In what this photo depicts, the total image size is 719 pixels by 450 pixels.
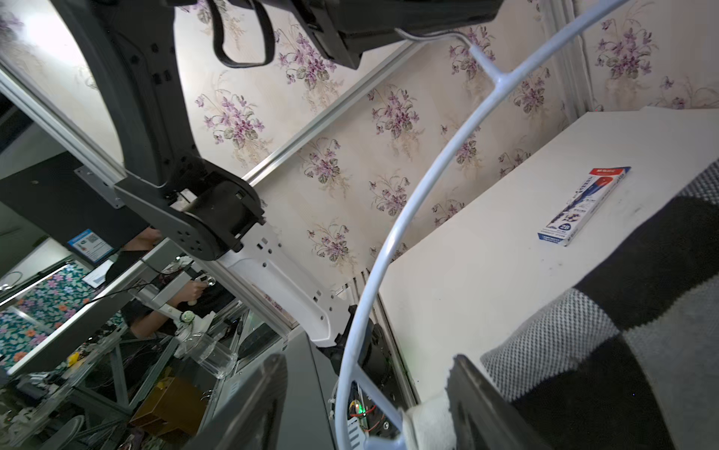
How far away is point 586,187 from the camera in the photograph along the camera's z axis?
0.471 m

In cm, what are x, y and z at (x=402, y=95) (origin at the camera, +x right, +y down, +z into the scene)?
(9.8, -29.1, 61.5)

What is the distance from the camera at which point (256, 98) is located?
0.569m

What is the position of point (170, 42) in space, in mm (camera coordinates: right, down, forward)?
(-165, -145, 216)

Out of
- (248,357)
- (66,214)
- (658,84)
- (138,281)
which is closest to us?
(658,84)

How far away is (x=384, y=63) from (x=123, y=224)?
2.404ft

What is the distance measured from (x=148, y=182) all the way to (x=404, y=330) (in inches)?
17.99

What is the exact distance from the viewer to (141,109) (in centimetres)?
21.7

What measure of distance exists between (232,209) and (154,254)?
1.720 feet

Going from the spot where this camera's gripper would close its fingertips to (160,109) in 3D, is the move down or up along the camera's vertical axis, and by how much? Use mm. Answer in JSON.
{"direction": "up", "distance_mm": 148}

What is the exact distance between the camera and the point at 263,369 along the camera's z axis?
8.5cm

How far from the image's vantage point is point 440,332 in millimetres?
451

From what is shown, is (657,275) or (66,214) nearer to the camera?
(657,275)

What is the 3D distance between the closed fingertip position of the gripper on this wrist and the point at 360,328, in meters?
0.055

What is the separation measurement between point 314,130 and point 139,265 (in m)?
0.550

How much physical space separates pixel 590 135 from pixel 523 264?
38.0 centimetres

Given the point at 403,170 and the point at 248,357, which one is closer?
the point at 403,170

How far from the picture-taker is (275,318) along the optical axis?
72.5cm

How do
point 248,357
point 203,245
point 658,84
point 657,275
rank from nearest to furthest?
1. point 657,275
2. point 203,245
3. point 658,84
4. point 248,357

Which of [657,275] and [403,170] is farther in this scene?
[403,170]

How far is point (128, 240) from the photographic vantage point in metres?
0.635

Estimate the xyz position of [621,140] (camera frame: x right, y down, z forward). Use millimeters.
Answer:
(537, -160, 520)

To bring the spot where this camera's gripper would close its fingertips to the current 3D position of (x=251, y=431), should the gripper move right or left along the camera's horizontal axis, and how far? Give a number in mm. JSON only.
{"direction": "left", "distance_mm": 34}

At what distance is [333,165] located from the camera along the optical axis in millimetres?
641

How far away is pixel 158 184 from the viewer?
259 mm

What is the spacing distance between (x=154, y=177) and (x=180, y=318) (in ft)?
3.392

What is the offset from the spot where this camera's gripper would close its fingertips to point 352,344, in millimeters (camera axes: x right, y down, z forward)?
(-7, 18, 58)
